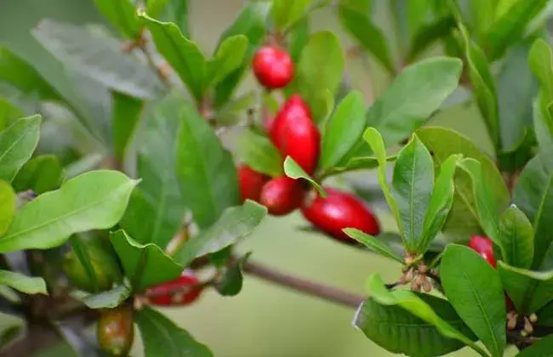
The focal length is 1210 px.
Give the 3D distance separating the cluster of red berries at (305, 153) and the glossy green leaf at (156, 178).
roughly 0.047 m

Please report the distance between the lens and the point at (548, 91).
roughly 0.356 m

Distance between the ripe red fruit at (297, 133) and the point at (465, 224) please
roughly 0.058 m

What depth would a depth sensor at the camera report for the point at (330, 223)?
roughly 0.370 m

